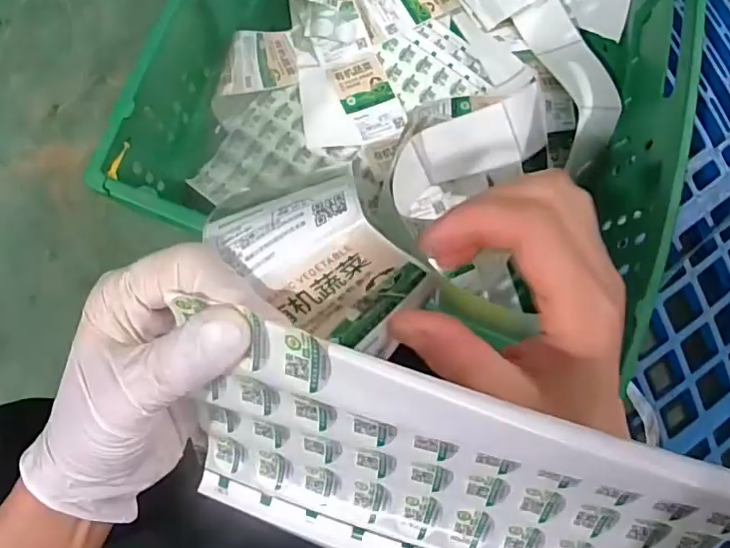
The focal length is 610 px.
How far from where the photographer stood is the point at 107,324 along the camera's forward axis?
202 mm

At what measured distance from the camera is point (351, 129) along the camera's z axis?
58.1cm

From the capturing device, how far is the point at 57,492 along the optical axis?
21.5 cm

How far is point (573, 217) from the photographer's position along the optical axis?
21.2cm

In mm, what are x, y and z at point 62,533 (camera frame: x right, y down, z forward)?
(-126, 118, 228)

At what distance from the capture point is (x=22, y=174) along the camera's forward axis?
0.722m

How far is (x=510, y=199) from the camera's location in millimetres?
206

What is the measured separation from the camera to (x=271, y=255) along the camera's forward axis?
0.654 feet

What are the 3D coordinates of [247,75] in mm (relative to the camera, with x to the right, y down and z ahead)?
(-104, -181, 529)

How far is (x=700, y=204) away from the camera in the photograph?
60.5 centimetres

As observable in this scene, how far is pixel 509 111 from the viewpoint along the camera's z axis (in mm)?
527
